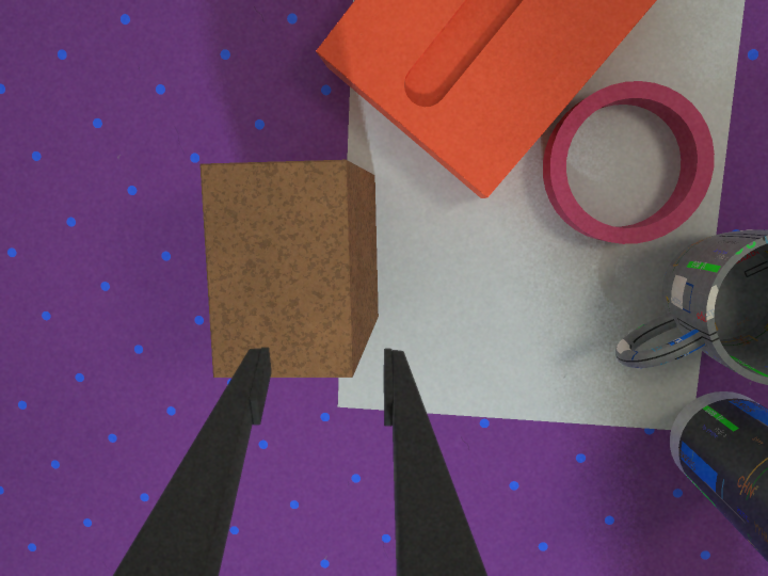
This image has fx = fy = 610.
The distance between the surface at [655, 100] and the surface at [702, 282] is 111 millimeters.
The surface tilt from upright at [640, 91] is 90°.
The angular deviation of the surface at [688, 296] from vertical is 2°.
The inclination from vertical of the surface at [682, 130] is 0°.
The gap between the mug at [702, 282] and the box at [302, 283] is 145 millimeters.
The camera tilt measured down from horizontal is 81°.
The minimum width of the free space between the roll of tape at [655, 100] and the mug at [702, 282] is 16 millimeters.
